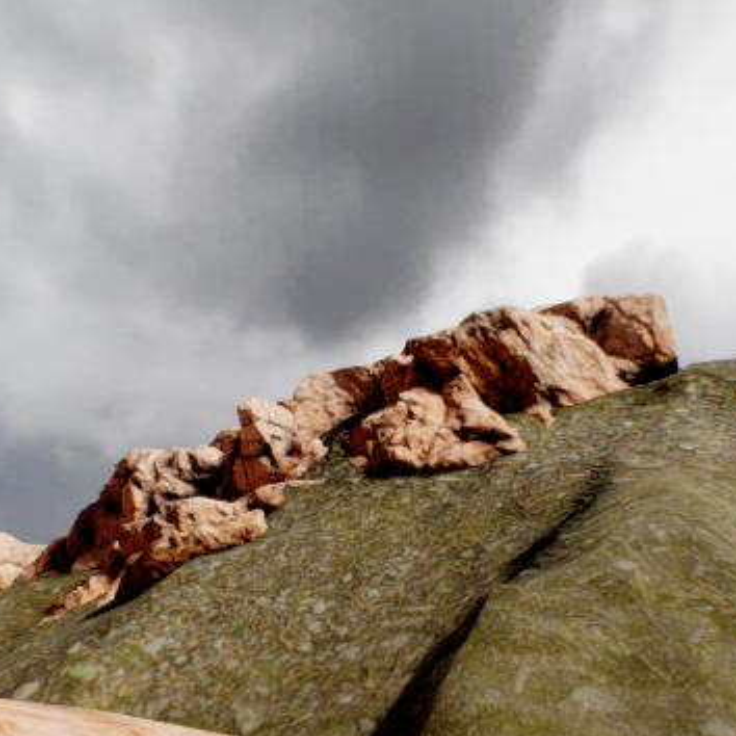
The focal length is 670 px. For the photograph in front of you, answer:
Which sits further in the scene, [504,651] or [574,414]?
[574,414]

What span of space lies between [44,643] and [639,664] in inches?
1523

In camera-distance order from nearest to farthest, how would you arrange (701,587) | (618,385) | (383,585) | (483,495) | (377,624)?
(701,587) < (377,624) < (383,585) < (483,495) < (618,385)

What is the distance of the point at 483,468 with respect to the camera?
50075mm

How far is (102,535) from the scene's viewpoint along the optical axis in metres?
65.2

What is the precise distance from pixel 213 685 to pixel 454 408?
111 ft

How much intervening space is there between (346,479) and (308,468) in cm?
597

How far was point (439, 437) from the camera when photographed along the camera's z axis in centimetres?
5424

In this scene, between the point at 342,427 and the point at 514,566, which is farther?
the point at 342,427

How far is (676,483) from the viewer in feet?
97.3

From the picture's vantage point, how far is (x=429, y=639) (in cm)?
2708

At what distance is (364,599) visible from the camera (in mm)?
33994

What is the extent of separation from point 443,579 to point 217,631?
12.5m

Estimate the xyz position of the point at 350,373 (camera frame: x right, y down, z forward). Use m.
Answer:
(-1.81, 1.19, 69.33)

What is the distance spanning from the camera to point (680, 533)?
22.6 meters

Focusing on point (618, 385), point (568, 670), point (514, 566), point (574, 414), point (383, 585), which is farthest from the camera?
point (618, 385)

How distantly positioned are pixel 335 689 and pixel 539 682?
1250cm

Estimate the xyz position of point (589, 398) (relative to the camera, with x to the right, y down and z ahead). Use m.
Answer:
(19.71, 3.22, 59.59)

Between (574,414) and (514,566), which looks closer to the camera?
(514,566)

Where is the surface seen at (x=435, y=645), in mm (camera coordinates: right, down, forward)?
(2755, 11381, 25488)

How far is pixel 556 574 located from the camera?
21255 mm

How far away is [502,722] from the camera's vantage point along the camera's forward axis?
14.3m

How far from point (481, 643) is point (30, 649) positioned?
119 ft
